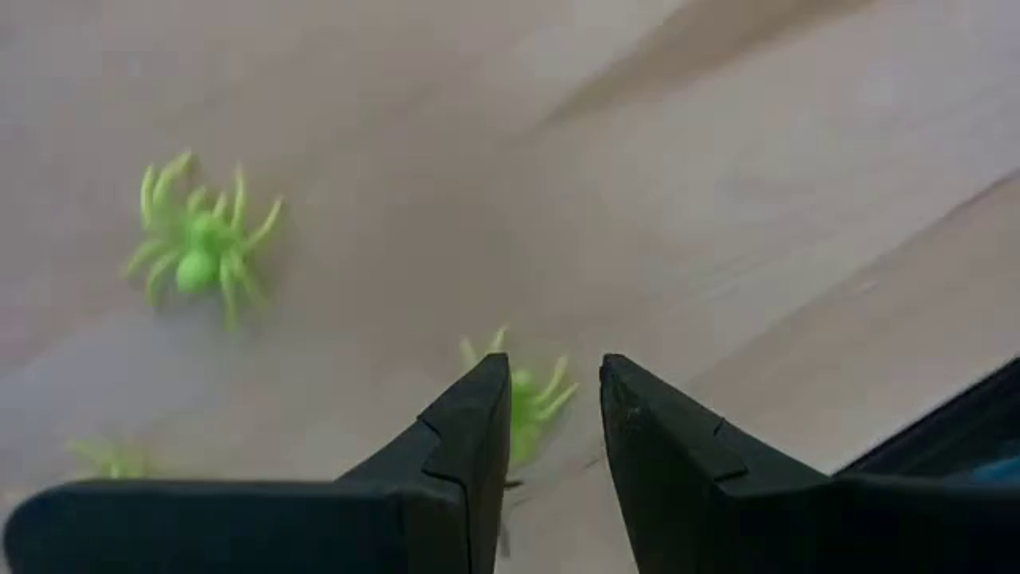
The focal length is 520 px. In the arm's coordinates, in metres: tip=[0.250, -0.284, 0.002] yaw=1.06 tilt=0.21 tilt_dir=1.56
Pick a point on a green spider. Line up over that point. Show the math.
Green spider: at (200, 241)
Going straight down, the gripper lands at: (547, 359)
Error right in the picture ≈ -0.071 m
Error up in the picture ≈ 0.030 m
Picture right, in the arm's axes = (cos(yaw), sin(yaw)) = (cos(1.06), sin(1.06)) = (0.489, 0.872)
Picture up, in the arm's axes = (-sin(yaw), cos(yaw)) = (-0.872, 0.489)
Move = error right · picture right + error up · picture up = -0.071 · (0.489, 0.872) + 0.030 · (-0.872, 0.489) = (-0.061, -0.047) m
Goal = tip + move = (0.250, -0.284) + (-0.061, -0.047) = (0.189, -0.331) m
Length of the move = √((-0.061)² + (-0.047)²) = 0.077 m
Lined up already (within 0.02 m)? 0.077 ≥ 0.02, so no
